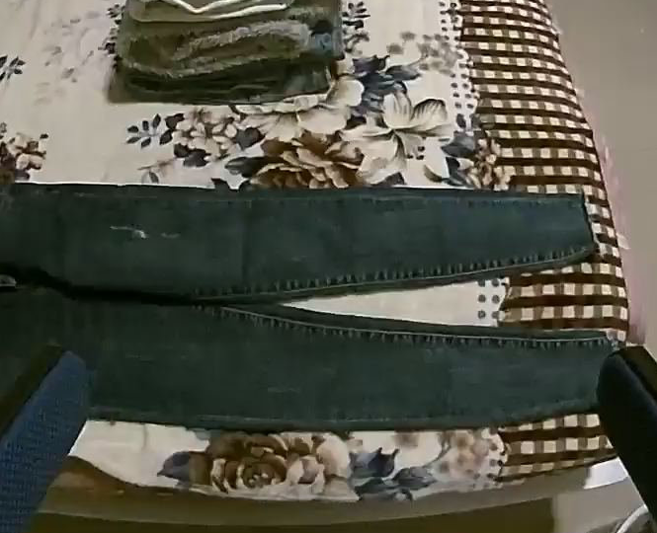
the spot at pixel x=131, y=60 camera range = 80.5 cm.
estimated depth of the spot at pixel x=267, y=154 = 84.0 cm.
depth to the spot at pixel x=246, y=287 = 75.7 cm.
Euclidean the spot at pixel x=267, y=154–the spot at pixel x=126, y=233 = 22.5 cm.
